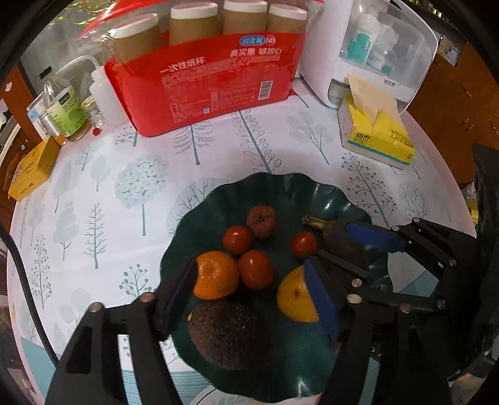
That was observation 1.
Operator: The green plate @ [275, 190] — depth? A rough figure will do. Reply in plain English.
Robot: Estimated at 0.21 meters.
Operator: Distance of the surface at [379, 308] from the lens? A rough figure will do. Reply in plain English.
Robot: 0.07 meters.
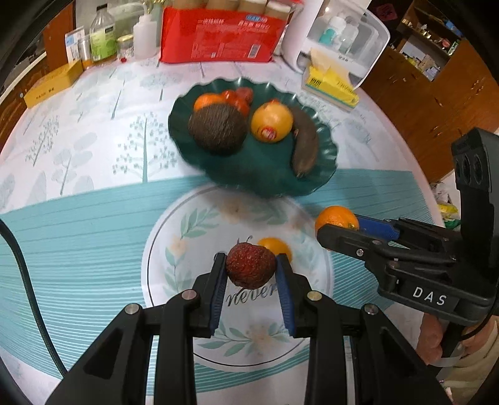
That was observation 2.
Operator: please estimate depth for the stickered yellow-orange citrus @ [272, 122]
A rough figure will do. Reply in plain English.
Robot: Around 0.22 meters.
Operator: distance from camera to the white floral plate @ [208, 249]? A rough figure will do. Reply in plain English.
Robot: Maybe 0.18 meters.
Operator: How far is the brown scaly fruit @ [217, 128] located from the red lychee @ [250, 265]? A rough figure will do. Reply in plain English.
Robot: approx 0.14 meters
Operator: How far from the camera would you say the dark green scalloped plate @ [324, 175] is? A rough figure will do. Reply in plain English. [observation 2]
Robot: About 0.23 meters from the camera.
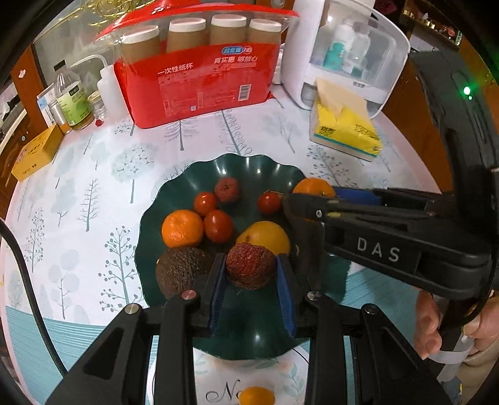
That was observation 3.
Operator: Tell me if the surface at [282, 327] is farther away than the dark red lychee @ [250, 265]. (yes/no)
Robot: Yes.
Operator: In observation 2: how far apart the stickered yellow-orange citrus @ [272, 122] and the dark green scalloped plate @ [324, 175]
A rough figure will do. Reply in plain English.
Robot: Looks like 0.10 meters.
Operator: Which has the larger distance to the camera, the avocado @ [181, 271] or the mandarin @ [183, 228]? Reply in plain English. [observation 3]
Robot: My answer is the mandarin.
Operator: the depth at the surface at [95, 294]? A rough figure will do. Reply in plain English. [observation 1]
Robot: About 0.17 meters from the camera.
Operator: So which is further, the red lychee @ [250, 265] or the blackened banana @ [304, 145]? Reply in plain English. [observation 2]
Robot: My answer is the blackened banana.
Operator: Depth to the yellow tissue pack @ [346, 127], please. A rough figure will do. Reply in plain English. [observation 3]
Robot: Maybe 0.27 meters.
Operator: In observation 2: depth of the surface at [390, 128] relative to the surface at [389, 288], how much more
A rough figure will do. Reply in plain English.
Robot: About 0.37 meters.
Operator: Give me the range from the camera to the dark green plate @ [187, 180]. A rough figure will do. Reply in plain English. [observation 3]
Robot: Roughly 0.23 meters.
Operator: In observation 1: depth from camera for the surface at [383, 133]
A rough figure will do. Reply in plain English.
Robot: Around 0.22 meters.
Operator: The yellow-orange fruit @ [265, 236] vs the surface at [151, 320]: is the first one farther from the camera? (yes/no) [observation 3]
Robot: Yes.
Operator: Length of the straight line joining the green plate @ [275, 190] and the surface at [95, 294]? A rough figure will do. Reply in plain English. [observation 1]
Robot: 0.26 meters
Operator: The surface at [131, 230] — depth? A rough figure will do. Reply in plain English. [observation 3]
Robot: Somewhere near 0.21 meters.
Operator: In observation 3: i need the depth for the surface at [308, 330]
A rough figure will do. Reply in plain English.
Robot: Around 0.07 meters.
